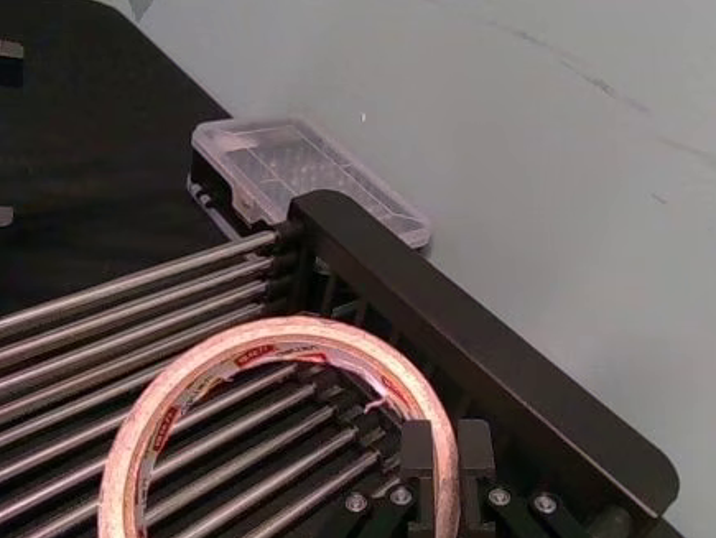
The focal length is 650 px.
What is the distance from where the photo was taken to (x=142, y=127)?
0.526 meters

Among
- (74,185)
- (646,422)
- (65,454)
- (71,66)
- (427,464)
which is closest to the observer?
(427,464)

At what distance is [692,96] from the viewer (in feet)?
0.894

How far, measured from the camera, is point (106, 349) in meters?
0.291

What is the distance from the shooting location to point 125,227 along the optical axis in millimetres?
425

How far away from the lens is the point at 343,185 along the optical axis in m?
0.422

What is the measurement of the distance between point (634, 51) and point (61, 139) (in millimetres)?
400

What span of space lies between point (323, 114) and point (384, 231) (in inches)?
7.42

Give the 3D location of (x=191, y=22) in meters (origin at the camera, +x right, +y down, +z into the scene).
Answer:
(-0.151, -0.226, 0.597)

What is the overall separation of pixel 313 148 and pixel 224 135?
6.0 centimetres

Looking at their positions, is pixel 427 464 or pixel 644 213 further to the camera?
pixel 644 213

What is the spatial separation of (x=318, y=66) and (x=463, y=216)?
0.166m

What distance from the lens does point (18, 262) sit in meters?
0.383

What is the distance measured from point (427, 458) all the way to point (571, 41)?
0.776ft

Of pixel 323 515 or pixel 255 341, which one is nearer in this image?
pixel 255 341

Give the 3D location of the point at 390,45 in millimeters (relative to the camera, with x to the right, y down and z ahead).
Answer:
(21, -144, 411)

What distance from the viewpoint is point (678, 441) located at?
1.060ft

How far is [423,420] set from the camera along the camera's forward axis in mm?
174

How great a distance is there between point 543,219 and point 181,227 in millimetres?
234

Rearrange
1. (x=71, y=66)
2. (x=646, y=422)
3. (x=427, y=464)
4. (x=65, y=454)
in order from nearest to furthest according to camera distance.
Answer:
(x=427, y=464) → (x=65, y=454) → (x=646, y=422) → (x=71, y=66)

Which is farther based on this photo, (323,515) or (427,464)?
(323,515)

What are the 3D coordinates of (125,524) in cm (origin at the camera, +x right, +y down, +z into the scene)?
(-5.9, 6.5, 17.5)

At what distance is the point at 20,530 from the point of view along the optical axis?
10.33 inches
